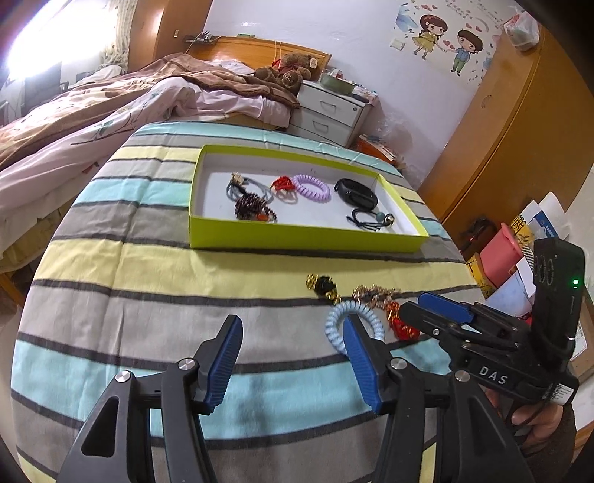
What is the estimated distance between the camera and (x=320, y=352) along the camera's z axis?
16.1cm

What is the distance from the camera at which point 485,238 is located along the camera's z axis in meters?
0.806

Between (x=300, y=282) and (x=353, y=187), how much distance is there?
0.201m

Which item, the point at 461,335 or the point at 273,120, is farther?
the point at 273,120

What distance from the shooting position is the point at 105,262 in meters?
0.140

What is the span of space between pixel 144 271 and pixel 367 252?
0.226 metres

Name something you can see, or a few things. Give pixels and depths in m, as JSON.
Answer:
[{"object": "blue coil", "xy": [332, 323], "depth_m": 0.173}]

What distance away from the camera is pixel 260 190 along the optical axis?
26.2cm

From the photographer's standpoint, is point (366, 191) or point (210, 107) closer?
point (366, 191)

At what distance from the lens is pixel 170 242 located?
0.178 metres

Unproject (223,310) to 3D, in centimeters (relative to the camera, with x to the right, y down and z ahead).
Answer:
(-5.2, 3.7, 15.9)

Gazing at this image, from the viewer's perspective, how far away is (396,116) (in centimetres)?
130.3

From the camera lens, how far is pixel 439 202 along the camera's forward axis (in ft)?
3.291

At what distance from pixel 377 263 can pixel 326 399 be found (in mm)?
160

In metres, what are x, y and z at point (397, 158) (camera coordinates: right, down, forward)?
(0.754, -0.751, 1.440)

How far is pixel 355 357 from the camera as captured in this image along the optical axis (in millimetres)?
97

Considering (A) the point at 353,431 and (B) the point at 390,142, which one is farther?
(B) the point at 390,142

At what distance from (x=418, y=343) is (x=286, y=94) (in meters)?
1.395
